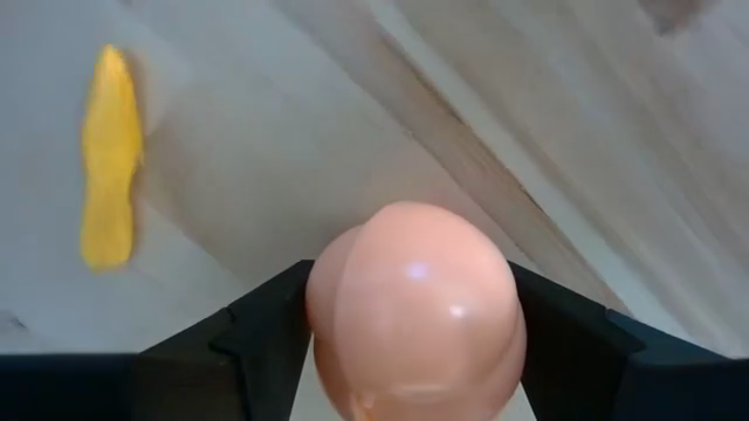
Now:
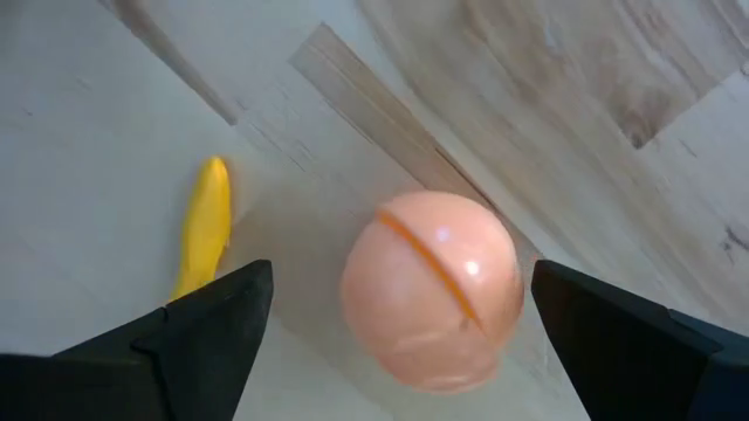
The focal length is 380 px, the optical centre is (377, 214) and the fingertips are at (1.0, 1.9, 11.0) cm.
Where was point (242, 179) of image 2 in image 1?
[149, 77]
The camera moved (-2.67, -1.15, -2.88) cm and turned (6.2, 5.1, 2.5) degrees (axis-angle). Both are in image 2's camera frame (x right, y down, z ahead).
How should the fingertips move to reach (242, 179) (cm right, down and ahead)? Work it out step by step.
In image 1: (149, 77)
Lens distortion: small
Corrected for the turn = (149, 77) rotated by (-6.2, -5.1, -2.5) degrees = (104, 126)
Shift in x = 104 − 242 = -138 px
Pixels from centre = 104 − 377 = -273 px
Depth = (focal length × move right − pixels from centre × move ahead) ÷ shift = (380 × (-2.67) − (-273) × (-2.88)) ÷ (-138) = (-1014.6 − 786.24) ÷ (-138) = -1800.84 ÷ (-138) = 13.0 cm
Right of the camera = (x − centre x) × depth ÷ focal length = (242 − 377) × 13.0 ÷ 380 = -4.6 cm
Down from the camera = (y − centre y) × depth ÷ focal length = (179 − 214) × 13.0 ÷ 380 = -1.2 cm
Offset = (right, down, depth) − fingertips = (-4.6, -1.2, 13.0) − (1.0, 1.9, 11.0) = (-5.6, -3.1, 2.0) cm
Between the fingers? no
